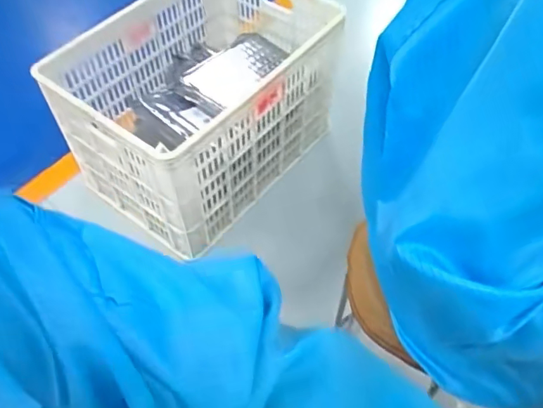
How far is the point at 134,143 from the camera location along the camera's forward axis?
1031 mm

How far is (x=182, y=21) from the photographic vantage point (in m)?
1.448

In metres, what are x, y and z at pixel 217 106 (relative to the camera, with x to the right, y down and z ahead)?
(-0.138, -0.245, 1.278)

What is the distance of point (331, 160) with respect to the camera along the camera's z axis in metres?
1.533

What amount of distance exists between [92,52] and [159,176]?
1.181 ft

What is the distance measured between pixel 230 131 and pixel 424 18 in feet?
2.562

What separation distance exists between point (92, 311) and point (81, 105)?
96.8cm

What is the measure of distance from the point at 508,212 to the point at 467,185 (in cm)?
3.2

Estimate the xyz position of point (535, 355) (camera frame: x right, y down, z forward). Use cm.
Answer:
(20.1, 11.6, 38.5)

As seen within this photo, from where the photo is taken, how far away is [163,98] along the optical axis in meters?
1.356

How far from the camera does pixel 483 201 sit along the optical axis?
0.335m

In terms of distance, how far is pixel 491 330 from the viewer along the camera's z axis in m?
0.368

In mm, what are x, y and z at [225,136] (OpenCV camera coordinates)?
(-103, -151, 1123)

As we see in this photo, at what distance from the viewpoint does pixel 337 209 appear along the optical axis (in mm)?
1564

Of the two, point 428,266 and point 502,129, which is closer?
point 502,129

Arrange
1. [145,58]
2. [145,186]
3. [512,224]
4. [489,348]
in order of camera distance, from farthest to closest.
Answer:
[145,58], [145,186], [489,348], [512,224]

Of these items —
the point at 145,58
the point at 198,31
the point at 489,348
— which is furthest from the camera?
the point at 198,31

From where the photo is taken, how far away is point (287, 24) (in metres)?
1.511

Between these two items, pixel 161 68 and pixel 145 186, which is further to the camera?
pixel 161 68

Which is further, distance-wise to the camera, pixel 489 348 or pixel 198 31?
pixel 198 31

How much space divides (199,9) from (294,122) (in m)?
0.443

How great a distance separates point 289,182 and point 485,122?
1.253m

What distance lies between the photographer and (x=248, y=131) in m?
1.192
